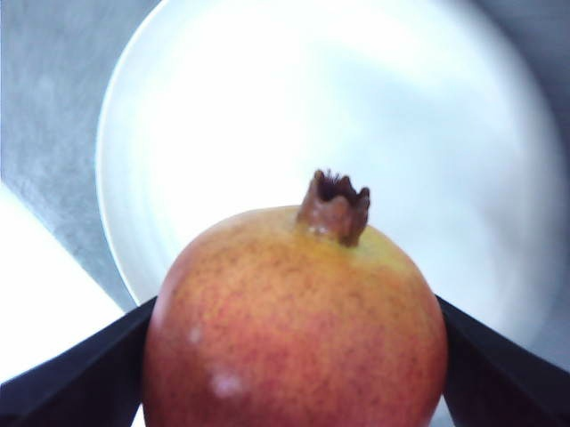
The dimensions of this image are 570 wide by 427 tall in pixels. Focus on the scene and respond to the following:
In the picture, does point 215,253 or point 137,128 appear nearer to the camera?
point 215,253

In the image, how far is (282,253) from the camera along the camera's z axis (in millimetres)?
77

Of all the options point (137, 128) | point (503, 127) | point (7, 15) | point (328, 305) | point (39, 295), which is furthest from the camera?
point (39, 295)

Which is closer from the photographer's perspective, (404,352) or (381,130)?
(404,352)

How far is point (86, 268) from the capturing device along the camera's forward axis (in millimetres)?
254

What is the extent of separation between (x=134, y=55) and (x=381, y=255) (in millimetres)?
157

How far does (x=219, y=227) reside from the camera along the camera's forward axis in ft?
0.29

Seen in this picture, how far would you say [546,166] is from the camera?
6.08 inches

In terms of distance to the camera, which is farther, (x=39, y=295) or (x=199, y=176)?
(x=39, y=295)

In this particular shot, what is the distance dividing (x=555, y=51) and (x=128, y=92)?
7.04 inches

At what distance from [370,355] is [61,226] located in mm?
244

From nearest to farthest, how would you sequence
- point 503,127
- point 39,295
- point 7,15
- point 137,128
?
1. point 503,127
2. point 137,128
3. point 7,15
4. point 39,295

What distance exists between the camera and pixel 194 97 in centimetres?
20.3

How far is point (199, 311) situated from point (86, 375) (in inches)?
1.03

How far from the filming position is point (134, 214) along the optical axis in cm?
20.9

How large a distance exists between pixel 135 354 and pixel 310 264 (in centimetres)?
4.9

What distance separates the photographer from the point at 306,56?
18.1 centimetres

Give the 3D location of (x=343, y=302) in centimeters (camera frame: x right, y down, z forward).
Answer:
(0.9, 1.6, 7.3)

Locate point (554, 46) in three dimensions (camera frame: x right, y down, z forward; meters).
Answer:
(0.096, -0.061, 0.148)

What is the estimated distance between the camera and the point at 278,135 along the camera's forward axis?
19.1 cm

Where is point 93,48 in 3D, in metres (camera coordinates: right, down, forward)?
(-0.110, -0.090, 0.223)

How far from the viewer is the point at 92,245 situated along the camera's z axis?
249 mm

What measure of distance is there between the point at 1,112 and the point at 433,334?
0.950 ft
